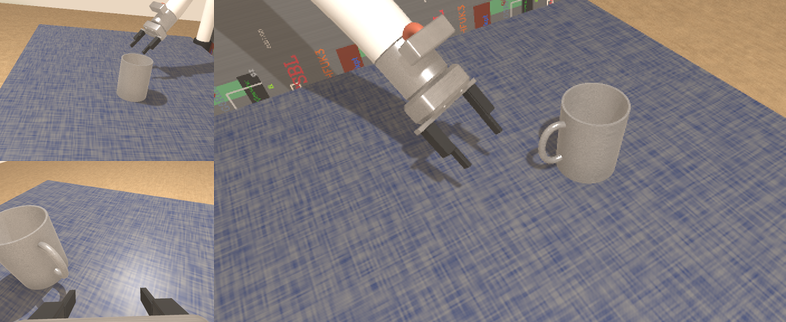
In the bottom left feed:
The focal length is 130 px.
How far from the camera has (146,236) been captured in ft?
1.024

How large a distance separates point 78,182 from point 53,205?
7.668 feet

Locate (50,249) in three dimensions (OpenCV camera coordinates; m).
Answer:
(-0.072, 0.010, 0.165)

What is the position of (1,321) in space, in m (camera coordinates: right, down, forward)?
(-0.160, 0.121, 0.196)

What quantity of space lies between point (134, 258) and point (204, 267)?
0.130 m

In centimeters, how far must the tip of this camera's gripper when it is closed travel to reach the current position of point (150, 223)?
26.3

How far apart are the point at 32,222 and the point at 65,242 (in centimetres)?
9.2

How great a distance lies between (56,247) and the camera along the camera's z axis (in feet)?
0.690

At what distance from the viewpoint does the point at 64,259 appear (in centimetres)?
24.2

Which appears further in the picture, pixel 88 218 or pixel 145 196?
pixel 145 196

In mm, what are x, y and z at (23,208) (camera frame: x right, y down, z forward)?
(-136, -54, 212)

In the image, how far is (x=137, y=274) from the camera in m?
0.242

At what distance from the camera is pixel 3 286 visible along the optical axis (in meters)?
0.236

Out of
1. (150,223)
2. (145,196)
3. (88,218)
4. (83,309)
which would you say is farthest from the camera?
(145,196)

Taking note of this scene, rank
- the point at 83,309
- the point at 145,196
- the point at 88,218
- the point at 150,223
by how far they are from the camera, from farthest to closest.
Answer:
the point at 145,196, the point at 88,218, the point at 150,223, the point at 83,309

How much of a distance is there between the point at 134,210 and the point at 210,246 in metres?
0.207

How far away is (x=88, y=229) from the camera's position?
0.340 metres

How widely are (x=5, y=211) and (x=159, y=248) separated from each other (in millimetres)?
292

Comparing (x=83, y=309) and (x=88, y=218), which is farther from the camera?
(x=88, y=218)

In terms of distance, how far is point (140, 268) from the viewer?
25.1 cm

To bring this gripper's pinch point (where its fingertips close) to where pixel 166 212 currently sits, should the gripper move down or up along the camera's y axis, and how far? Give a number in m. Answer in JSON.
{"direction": "up", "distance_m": 0.140}

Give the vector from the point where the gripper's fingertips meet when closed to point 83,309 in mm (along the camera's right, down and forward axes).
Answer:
(-38, 53, 72)

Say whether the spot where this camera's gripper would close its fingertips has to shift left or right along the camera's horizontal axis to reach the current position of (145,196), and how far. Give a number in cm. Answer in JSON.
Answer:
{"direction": "right", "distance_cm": 13.3}

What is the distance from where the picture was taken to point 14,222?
219 mm

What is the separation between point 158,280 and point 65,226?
26.4cm

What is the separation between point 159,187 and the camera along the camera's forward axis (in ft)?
7.123

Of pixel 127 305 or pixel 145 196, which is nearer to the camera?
pixel 127 305
